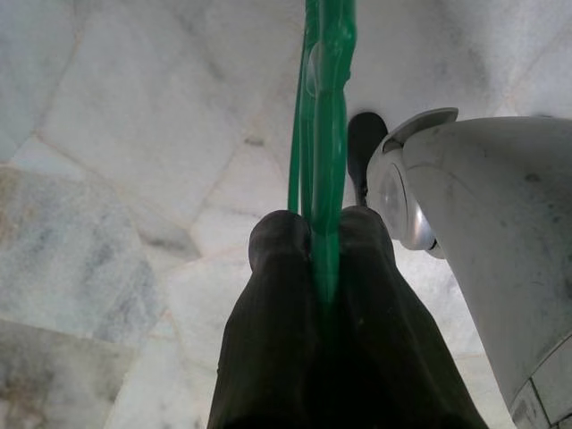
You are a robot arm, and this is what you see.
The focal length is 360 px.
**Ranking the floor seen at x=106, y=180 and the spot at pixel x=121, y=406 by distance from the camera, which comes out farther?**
The spot at pixel x=121, y=406 is more distant.

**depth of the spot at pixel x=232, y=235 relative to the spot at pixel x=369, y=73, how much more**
My estimate is 9 centimeters.

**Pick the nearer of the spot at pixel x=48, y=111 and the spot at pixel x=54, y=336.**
The spot at pixel x=48, y=111 is closest.

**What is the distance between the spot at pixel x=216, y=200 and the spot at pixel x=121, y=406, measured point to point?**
Roughly 50 centimeters.

